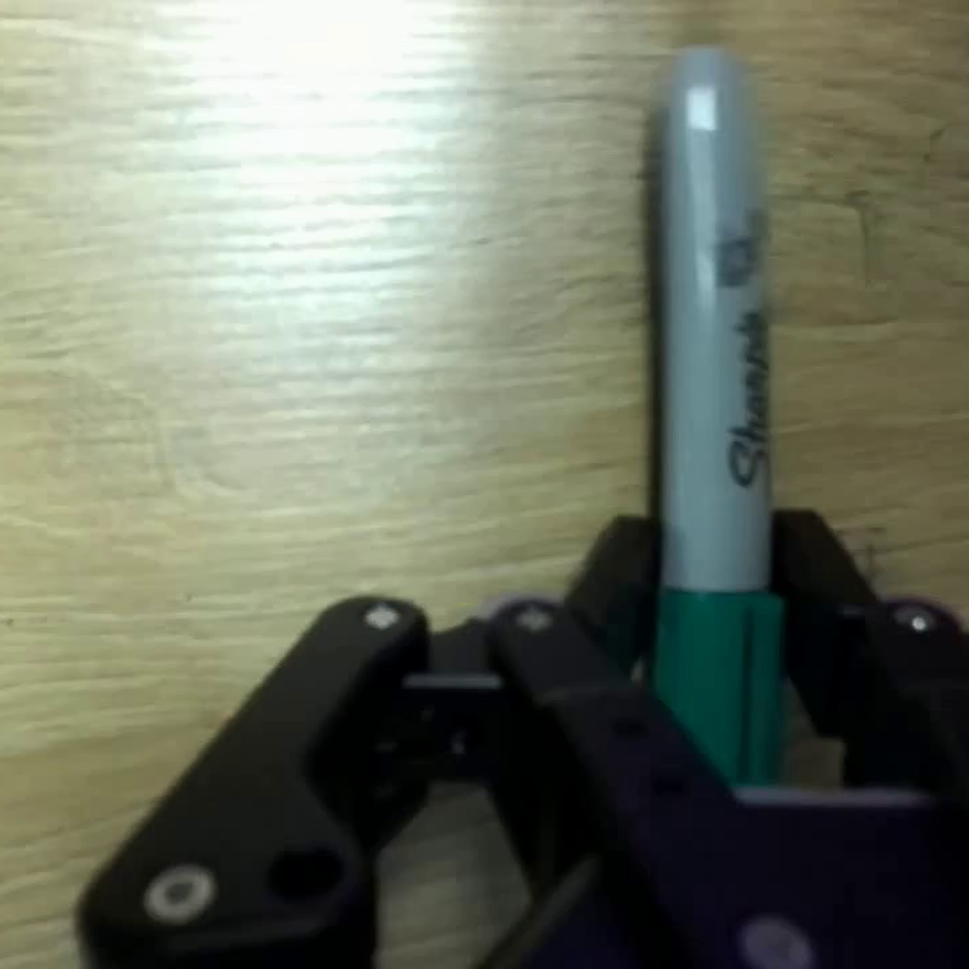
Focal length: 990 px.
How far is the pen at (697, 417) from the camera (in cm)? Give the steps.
Real size ≈ 1.8 cm
Endpoints: (655, 419), (768, 415)
Size in pixels = √((768 − 655)² + (419 − 415)²) = 113 px
Distance from the camera = focal length × real size / size in pixels = 990 × 1.8 / 113 = 15.8 cm
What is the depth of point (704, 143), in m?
0.155
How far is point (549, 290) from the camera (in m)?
0.174
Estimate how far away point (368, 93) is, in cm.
16.9
